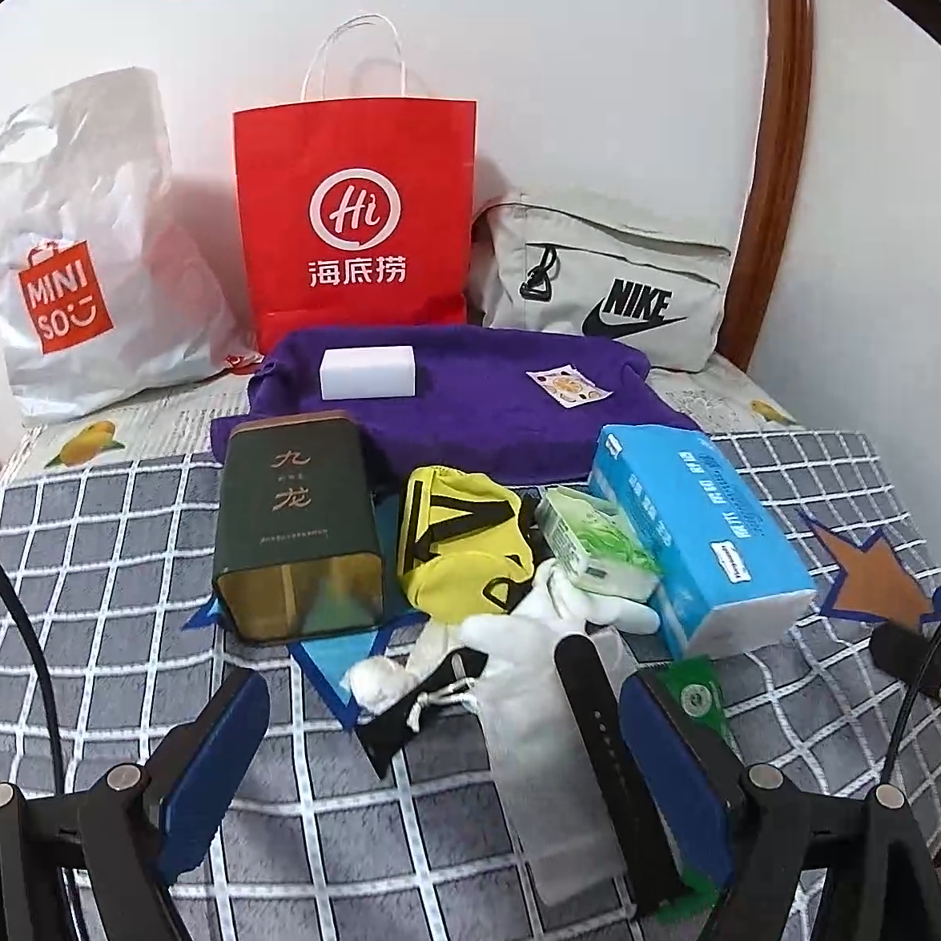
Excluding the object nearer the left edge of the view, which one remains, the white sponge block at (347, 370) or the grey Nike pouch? The grey Nike pouch.
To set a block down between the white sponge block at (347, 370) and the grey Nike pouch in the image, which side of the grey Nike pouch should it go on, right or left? Left.
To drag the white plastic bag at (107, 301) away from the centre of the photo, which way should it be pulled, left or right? Left.
